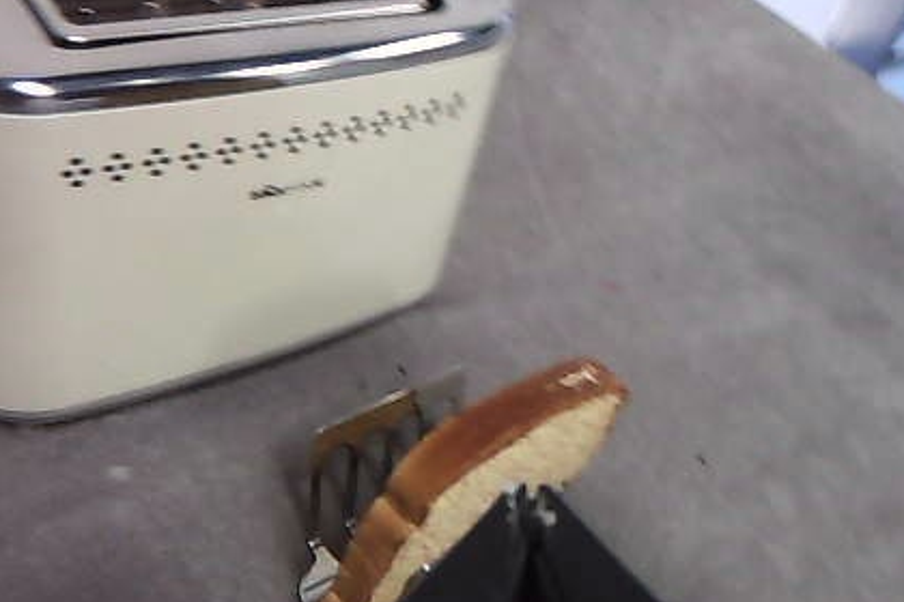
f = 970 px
What planar nudge makes the fingers point straight at the toaster? Round it. Use a full sentence. Answer: Before approaching the toaster, the arm must first move 12 cm left and 2 cm up.
How far are the tips of the gripper jaws from the bread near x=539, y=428? Round it. Use a full sentence. Answer: The distance separating the bread from the fingertips is 19 cm.
How far ahead of the fingertips, along the approach axis, is the toaster? Round it. Use a full sentence. Answer: The axial distance from the jaws to the toaster is 22 cm.
